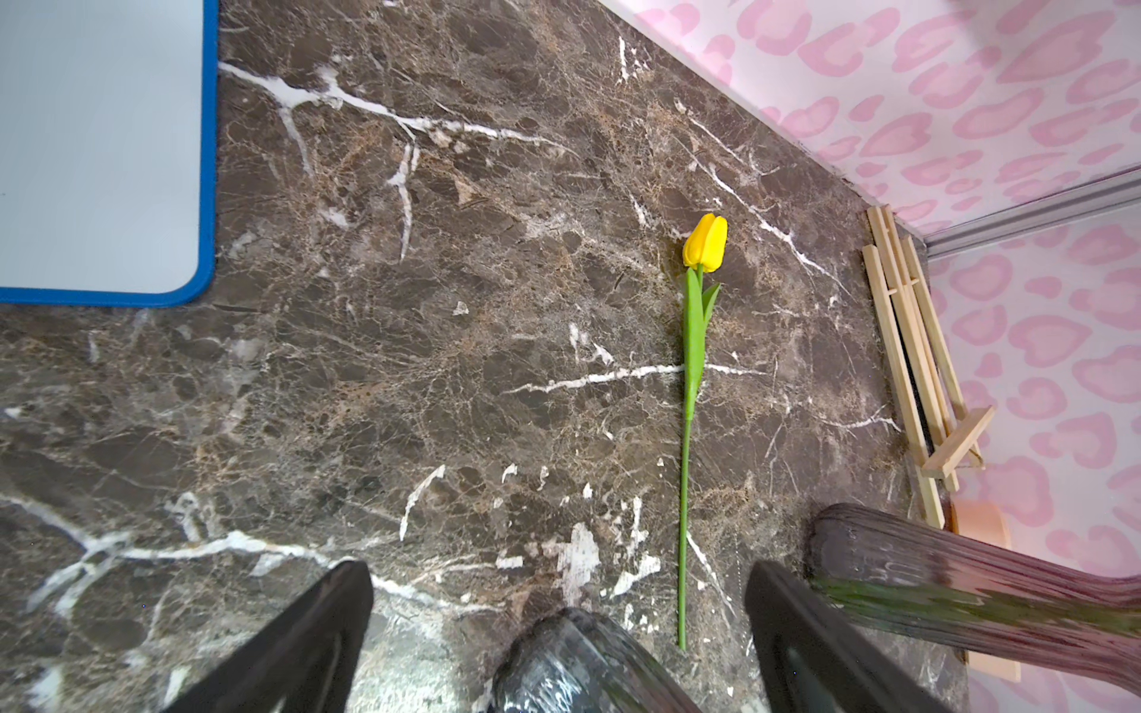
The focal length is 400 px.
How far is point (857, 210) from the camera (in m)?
0.547
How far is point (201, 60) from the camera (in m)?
0.201
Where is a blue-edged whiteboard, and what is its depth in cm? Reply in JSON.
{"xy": [109, 68], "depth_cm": 18.3}
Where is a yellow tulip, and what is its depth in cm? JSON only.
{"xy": [703, 254], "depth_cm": 33.8}
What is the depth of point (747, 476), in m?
0.366
